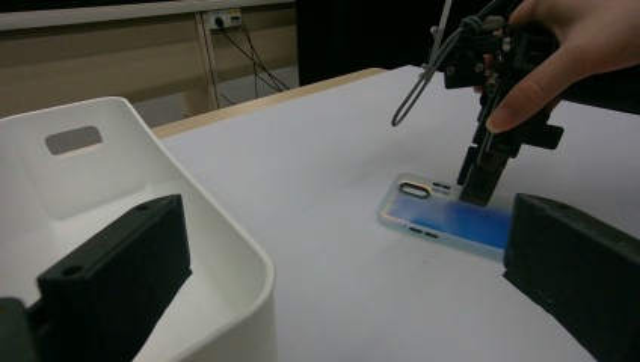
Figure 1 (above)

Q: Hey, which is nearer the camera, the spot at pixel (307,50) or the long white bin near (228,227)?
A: the long white bin near (228,227)
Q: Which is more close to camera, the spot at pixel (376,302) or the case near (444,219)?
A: the spot at pixel (376,302)
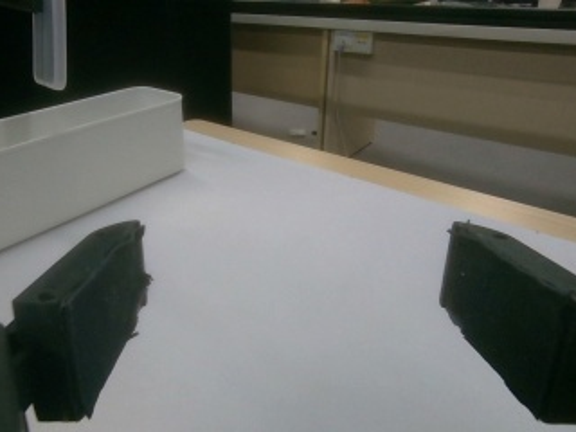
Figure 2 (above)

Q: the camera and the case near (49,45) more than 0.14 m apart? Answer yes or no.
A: yes
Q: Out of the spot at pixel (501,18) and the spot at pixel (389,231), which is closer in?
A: the spot at pixel (389,231)
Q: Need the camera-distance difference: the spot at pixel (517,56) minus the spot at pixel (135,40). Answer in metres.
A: 0.272 m
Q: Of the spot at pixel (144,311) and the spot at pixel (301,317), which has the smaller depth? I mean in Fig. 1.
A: the spot at pixel (144,311)
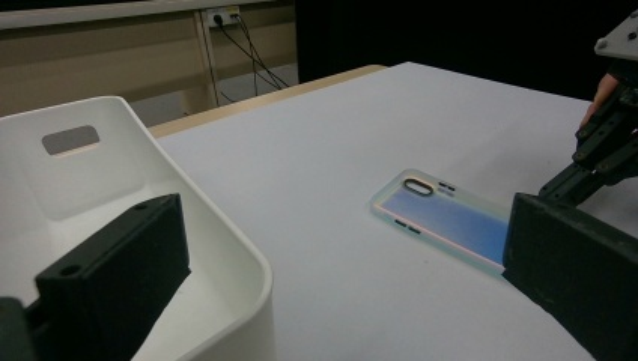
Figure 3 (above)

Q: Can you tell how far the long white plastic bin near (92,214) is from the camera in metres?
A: 0.291 m
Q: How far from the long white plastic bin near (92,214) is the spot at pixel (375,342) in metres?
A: 0.266 m
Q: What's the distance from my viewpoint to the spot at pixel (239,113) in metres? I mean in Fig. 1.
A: 0.533 m
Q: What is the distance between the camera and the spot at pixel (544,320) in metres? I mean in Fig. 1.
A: 0.204 m
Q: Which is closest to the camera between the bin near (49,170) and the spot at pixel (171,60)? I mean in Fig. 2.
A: the bin near (49,170)
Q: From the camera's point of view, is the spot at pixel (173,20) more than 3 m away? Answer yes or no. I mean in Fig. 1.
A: no
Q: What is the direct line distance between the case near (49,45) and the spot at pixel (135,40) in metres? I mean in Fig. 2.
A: 0.904 m
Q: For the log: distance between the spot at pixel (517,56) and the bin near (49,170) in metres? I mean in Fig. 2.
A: 1.529 m
